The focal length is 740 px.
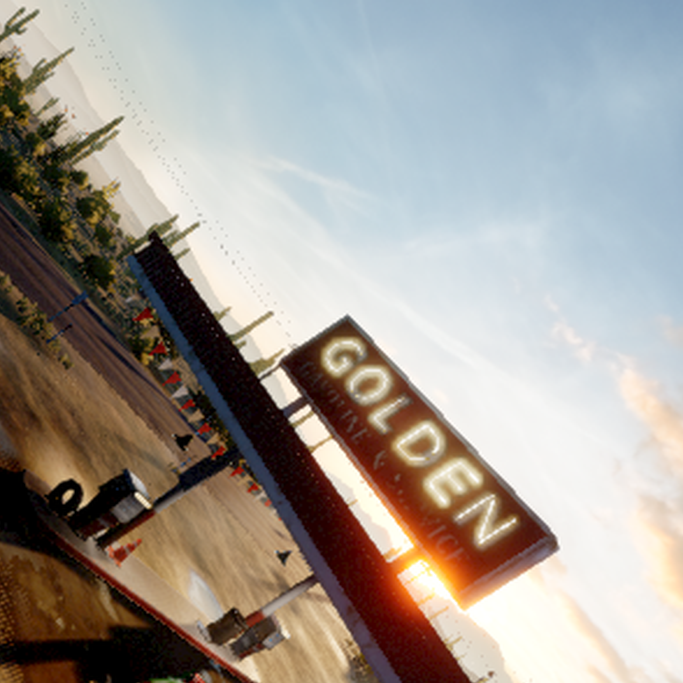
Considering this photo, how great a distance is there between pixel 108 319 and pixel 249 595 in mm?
16807

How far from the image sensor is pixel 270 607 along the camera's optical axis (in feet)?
63.8

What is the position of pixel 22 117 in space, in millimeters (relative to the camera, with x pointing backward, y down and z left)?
(-55089, -17631, 25154)

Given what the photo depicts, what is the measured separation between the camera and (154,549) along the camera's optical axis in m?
19.2

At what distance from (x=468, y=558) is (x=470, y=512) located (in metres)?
0.70

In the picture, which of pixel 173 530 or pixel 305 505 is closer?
pixel 305 505

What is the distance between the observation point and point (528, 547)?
1068cm

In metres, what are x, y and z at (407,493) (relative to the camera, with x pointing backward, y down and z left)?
(-11.60, 2.32, -0.88)

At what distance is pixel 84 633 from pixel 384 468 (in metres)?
5.70

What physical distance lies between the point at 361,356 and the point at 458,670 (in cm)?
643

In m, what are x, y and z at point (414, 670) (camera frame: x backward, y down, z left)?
(-8.07, 3.48, -0.70)

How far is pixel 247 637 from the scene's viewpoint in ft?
65.3

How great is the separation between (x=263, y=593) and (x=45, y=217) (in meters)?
19.1

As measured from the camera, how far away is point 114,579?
1434 centimetres

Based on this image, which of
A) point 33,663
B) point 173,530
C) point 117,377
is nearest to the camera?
point 33,663

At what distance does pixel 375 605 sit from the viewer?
859cm

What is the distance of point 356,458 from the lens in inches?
478

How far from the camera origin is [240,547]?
31.4 m

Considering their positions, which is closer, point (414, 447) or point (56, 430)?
point (414, 447)

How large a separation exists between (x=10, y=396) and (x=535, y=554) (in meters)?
11.0

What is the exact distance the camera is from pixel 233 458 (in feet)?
49.1

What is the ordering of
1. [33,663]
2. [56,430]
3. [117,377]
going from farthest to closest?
[117,377] > [56,430] > [33,663]

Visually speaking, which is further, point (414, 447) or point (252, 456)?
point (414, 447)
